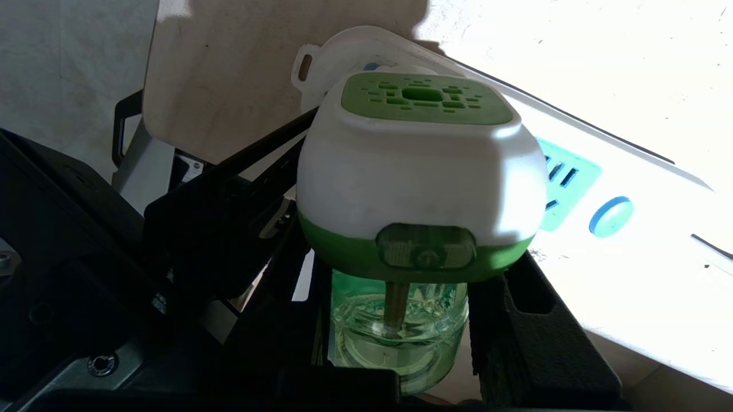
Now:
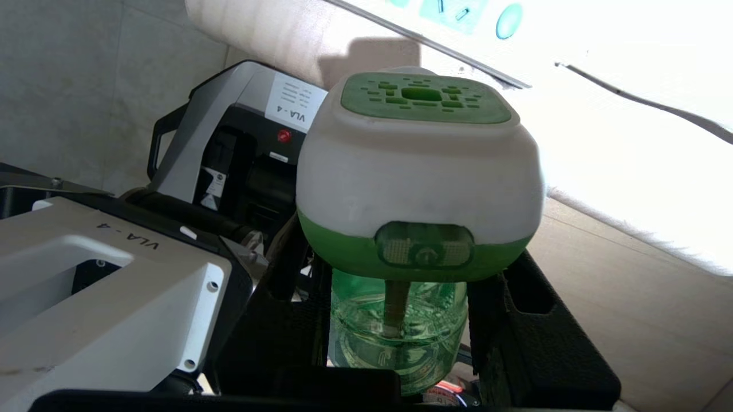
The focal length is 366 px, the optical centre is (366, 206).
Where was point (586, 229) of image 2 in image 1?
hidden
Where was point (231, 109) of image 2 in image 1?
hidden
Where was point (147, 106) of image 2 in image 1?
[104, 70]
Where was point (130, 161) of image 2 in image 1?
[91, 131]
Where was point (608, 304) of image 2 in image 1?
hidden
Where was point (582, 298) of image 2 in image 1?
hidden
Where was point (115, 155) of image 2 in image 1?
[73, 123]
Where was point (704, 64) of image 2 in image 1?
out of view
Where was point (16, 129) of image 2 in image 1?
out of view
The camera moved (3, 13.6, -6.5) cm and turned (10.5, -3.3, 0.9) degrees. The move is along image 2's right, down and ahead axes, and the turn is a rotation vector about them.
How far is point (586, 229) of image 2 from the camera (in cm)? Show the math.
Match in image 1: hidden, so can't triangulate
Depth by eye: about 103.6 cm
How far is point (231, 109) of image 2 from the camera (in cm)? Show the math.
Match in image 1: hidden, so can't triangulate
Depth by eye: about 79.5 cm
